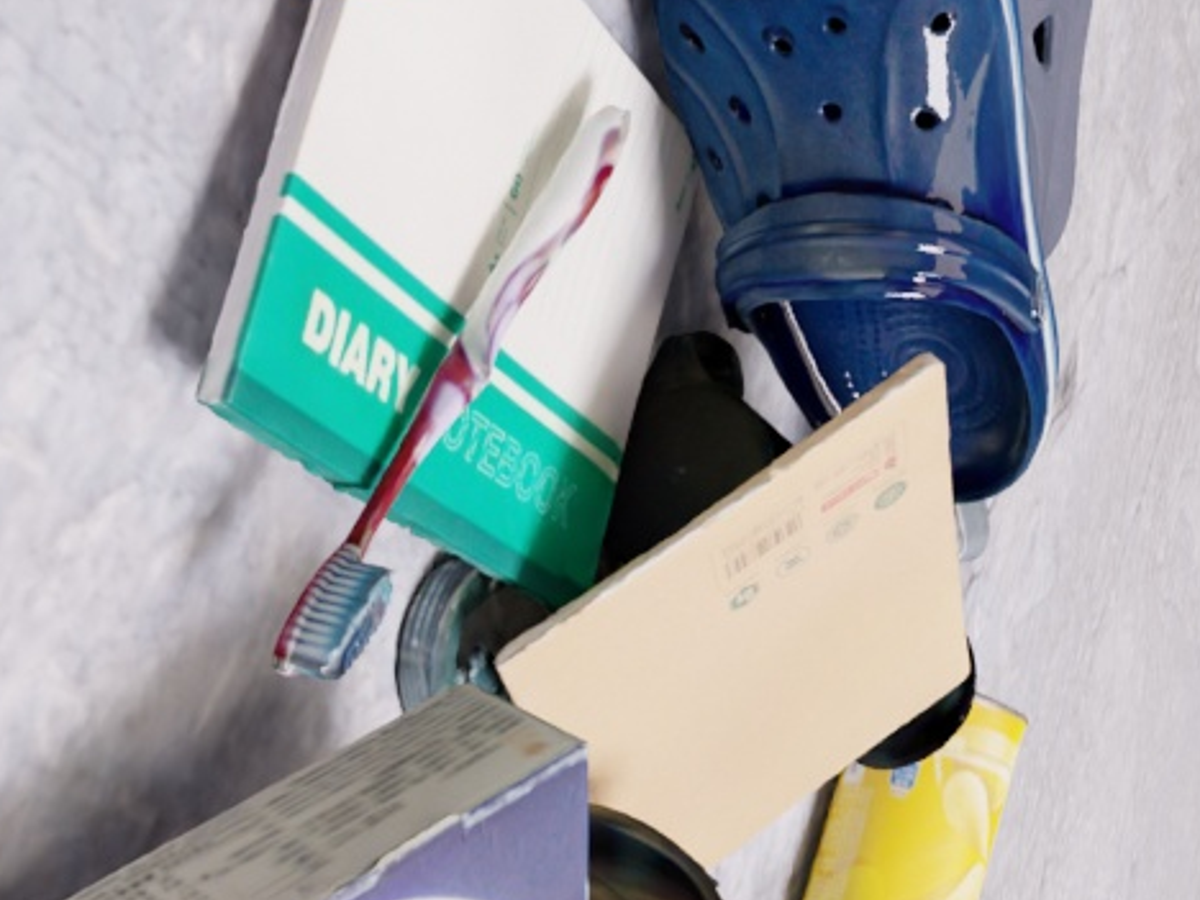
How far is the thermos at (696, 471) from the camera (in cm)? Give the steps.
Edges: (649, 366), (946, 743)
True size across the line of sight ≈ 16.2 cm
Size in the image = √((946 - 649)² + (743 - 366)²) = 480 px
Focal length ≈ 2350 px
Distance = focal length × true size / size in the image = 2350 × 16.2 / 480 = 79.3 cm
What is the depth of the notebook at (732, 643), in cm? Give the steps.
Edges: (501, 680), (944, 367)
True size across the line of sight ≈ 16.4 cm
Size in the image = √((944 - 501)² + (680 - 367)²) = 542 px
Distance = focal length × true size / size in the image = 2350 × 16.4 / 542 = 71.1 cm
